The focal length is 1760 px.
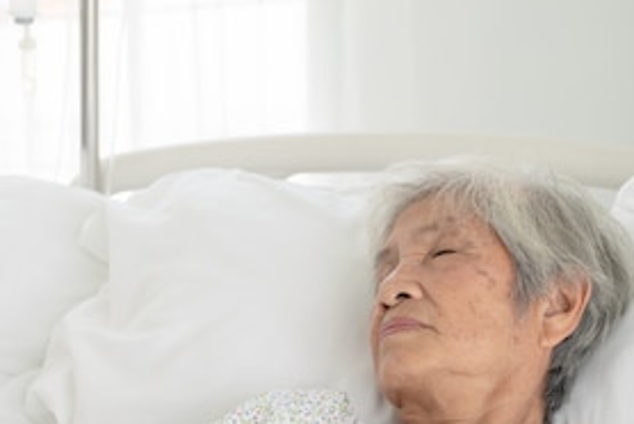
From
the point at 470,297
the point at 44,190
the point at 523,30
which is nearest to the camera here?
the point at 470,297

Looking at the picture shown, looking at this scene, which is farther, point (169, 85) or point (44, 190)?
point (169, 85)

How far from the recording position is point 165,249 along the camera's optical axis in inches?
79.6

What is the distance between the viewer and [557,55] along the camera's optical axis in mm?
2733

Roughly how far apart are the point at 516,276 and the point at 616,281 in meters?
0.13

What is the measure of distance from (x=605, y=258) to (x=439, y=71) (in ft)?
3.21

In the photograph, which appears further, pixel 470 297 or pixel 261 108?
pixel 261 108

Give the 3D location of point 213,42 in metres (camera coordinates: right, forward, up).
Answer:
(-0.17, 2.80, 0.27)

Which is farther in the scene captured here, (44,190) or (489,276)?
(44,190)

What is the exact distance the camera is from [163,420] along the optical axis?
1837mm

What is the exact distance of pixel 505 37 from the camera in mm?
2743

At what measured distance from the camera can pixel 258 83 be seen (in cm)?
282

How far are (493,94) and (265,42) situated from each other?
373 millimetres

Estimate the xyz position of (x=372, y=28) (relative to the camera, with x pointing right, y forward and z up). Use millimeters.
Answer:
(88, 2764, 289)

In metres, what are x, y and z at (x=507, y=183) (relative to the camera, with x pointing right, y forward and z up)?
(0.20, 1.84, 0.03)

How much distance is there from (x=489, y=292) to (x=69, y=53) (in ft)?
4.34

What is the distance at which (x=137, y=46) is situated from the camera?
2.80 meters

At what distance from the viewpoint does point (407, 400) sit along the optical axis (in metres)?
1.76

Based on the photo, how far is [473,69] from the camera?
277 centimetres

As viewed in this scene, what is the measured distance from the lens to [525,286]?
5.84ft

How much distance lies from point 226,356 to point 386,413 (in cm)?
18

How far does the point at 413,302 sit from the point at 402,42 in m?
1.06

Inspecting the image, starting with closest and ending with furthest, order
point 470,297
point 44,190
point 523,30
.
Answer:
1. point 470,297
2. point 44,190
3. point 523,30
